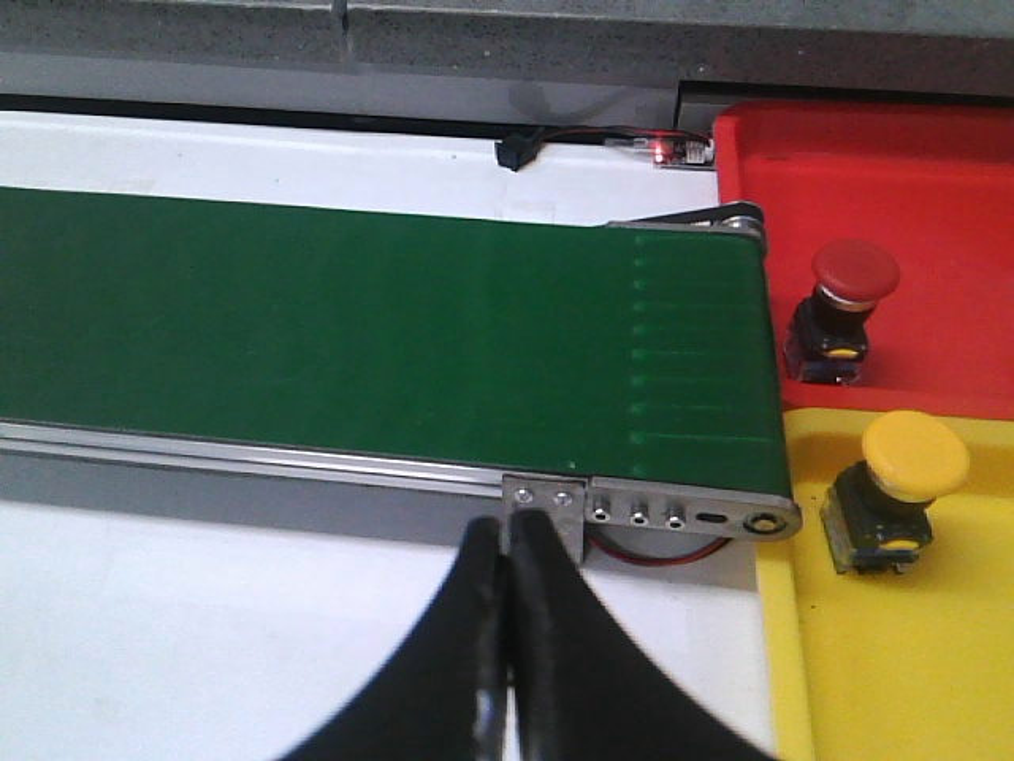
Q: How far off is the red tray seen at (913, 181) from the red button seen at (857, 270)?
A. 35 centimeters
B. 20 centimeters
C. 60 centimeters
D. 104 centimeters
A: B. 20 centimeters
Q: Work out how far the green conveyor belt is from the camera's viewpoint.
A. 34 centimeters
B. 18 centimeters
A: A. 34 centimeters
Q: Quick one: is the yellow mushroom button seen at (916, 458) under 2 centimeters wide?
A. Yes
B. No
A: B. No
